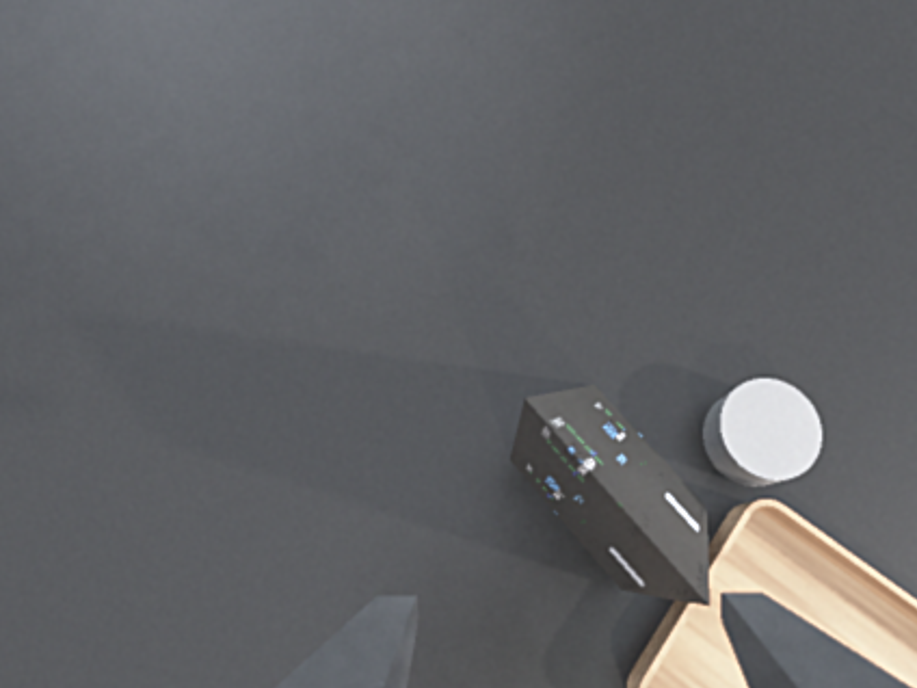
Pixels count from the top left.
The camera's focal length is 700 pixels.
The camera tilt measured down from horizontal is 73°.
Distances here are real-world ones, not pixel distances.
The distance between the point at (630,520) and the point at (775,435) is 11.3cm.
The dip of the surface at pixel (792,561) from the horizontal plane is 0°.
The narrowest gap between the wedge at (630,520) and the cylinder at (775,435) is 1.3cm.
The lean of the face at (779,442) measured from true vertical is 90°.
